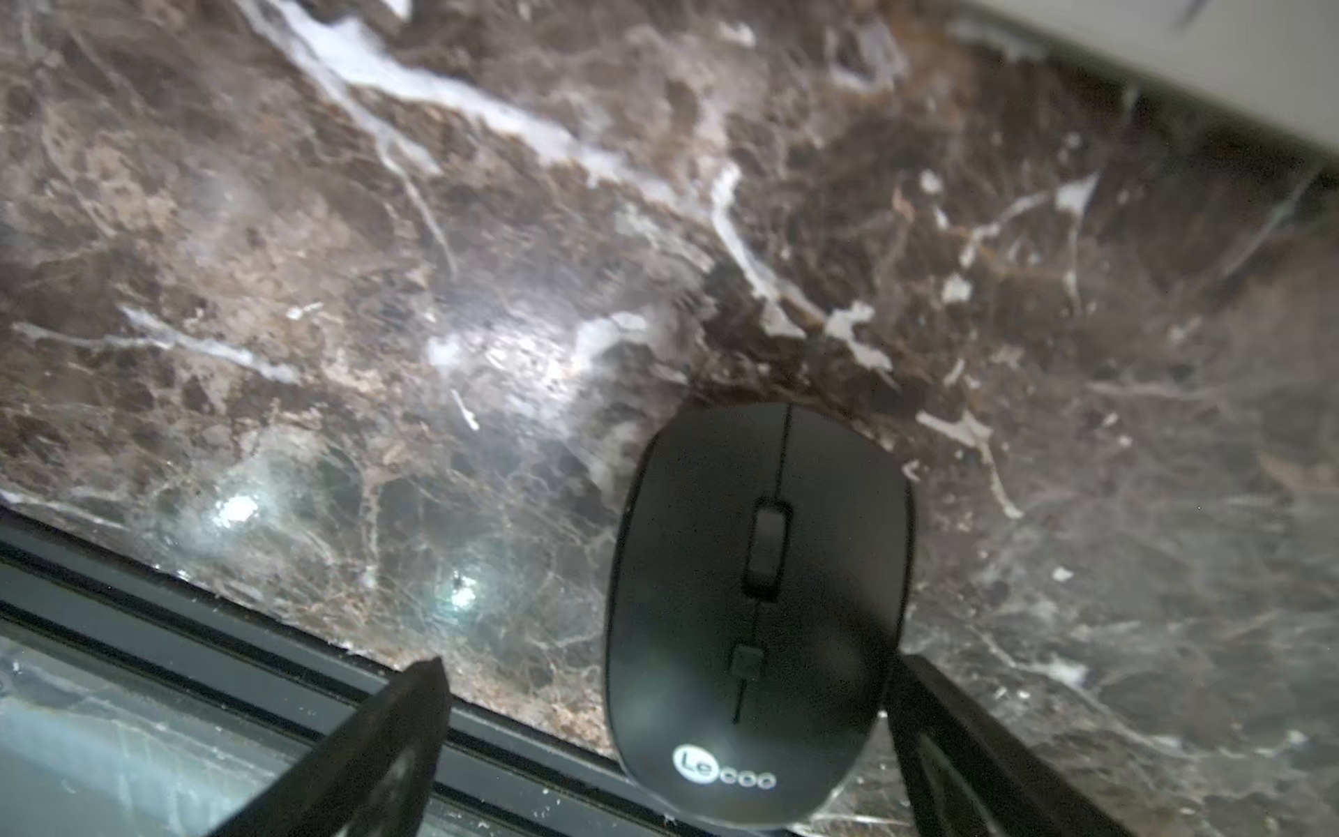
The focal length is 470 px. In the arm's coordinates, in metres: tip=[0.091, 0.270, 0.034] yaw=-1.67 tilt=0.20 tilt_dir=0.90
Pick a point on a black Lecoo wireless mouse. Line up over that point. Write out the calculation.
Black Lecoo wireless mouse: at (754, 617)
Spot straight below the gripper: (670, 683)
Gap right in the picture ≈ 0.015 m
Gap up in the picture ≈ 0.017 m
Picture right, in the arm's axes = (cos(yaw), sin(yaw)) = (cos(-1.67), sin(-1.67)) = (-0.099, -0.995)
Picture up, in the arm's axes = (-sin(yaw), cos(yaw)) = (0.995, -0.099)
Move = gap right × picture right + gap up × picture up = 0.015 × (-0.099, -0.995) + 0.017 × (0.995, -0.099) = (0.015, -0.017) m
Target = tip + move = (0.091, 0.270) + (0.015, -0.017) = (0.106, 0.253) m
Distance to move = √(0.015² + (-0.017)²) = 0.023 m
Already lined up (within 0.02 m)? 0.023 ≥ 0.02, so no
